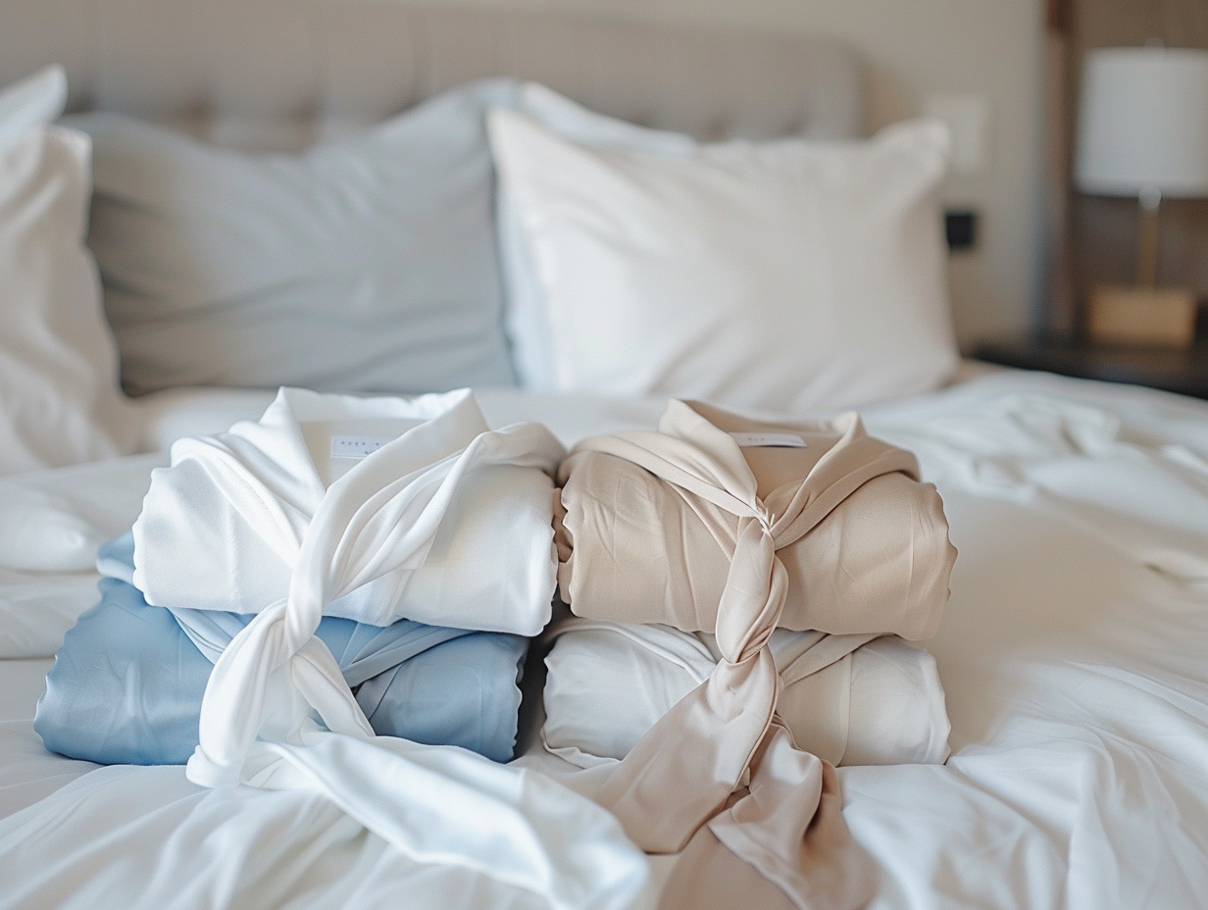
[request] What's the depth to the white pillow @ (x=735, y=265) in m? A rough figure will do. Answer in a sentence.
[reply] Along the camera's viewing axis, the white pillow @ (x=735, y=265) is 2.2 m out.
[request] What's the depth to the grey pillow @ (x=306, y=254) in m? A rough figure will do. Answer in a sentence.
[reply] From the look of it, the grey pillow @ (x=306, y=254) is 2.1 m from the camera.
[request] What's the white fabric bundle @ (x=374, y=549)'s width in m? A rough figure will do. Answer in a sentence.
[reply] The breadth of the white fabric bundle @ (x=374, y=549) is about 0.3 m.
